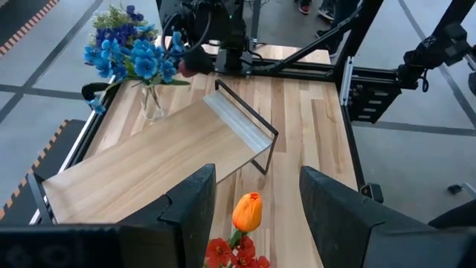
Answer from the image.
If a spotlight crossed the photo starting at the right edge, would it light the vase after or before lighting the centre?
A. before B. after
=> B. after
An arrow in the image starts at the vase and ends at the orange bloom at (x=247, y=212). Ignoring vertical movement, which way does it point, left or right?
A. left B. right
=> B. right
